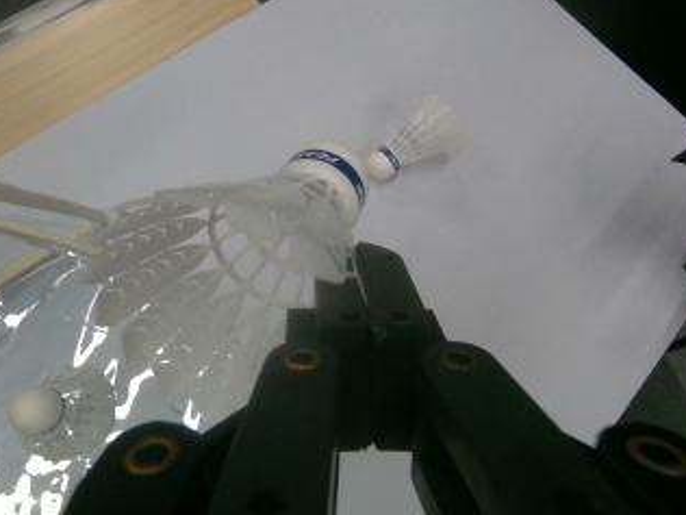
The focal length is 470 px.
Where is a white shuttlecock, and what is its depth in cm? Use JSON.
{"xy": [424, 137], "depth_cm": 39.9}
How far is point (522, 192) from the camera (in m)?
0.45
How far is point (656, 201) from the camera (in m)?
0.47
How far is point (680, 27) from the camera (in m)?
0.56
